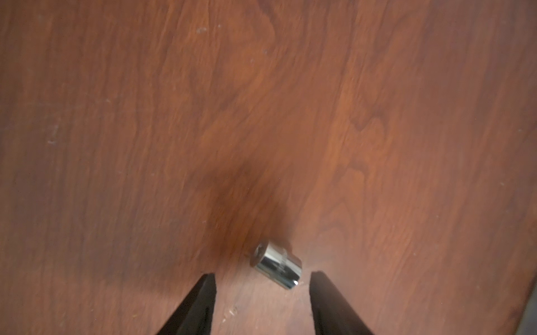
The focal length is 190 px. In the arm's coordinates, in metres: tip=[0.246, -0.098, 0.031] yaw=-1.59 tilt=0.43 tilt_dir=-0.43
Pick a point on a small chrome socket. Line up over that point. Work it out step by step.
Small chrome socket: pixel (278, 265)
Going straight down, the gripper lands at: (263, 273)
Gap right in the image ≈ 0.008 m
Gap up in the image ≈ 0.003 m
Image right, in the arm's axes = (cos(yaw), sin(yaw)) = (cos(-1.59), sin(-1.59)) = (-0.019, -1.000)
Image up, in the arm's axes = (-sin(yaw), cos(yaw)) = (1.000, -0.019)
Move = gap right × image right + gap up × image up = 0.008 × (-0.019, -1.000) + 0.003 × (1.000, -0.019) = (0.003, -0.008) m
New position = tip + move = (0.246, -0.098) + (0.003, -0.008) = (0.249, -0.106) m
Distance to move = √(0.003² + (-0.008)²) = 0.009 m
Lined up already (within 0.02 m)? 0.009 < 0.02, so yes
